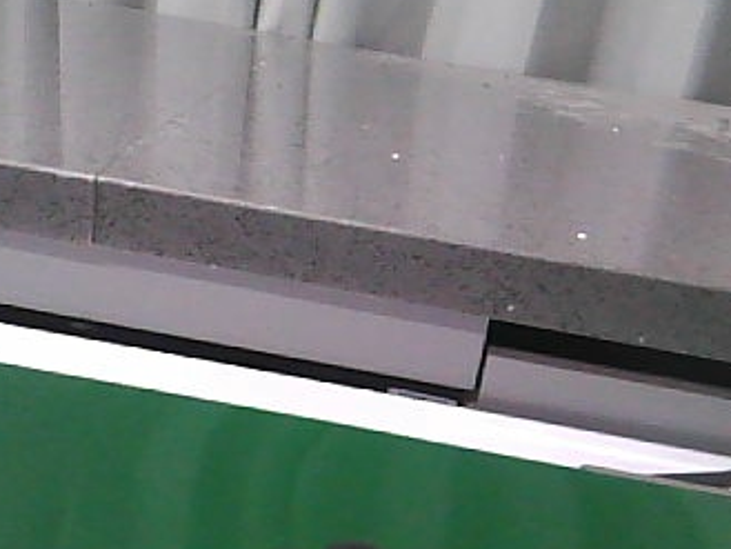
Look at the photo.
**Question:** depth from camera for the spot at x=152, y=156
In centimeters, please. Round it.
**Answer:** 63 centimeters

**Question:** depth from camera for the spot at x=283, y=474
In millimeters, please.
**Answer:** 376 millimeters

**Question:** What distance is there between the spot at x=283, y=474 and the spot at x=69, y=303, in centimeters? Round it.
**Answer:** 28 centimeters

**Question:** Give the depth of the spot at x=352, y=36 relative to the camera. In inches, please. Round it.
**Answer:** 45 inches

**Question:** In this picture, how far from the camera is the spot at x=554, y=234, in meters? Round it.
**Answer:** 0.61 meters

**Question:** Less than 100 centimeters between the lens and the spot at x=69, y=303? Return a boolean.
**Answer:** true

